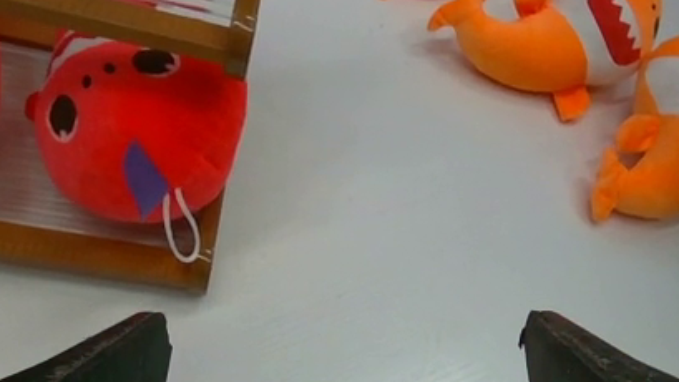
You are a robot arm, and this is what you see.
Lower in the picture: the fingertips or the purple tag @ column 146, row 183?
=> the fingertips
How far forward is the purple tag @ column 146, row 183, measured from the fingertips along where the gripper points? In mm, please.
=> 141
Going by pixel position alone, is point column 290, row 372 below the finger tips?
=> yes
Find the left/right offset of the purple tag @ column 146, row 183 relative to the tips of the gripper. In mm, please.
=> left by 102
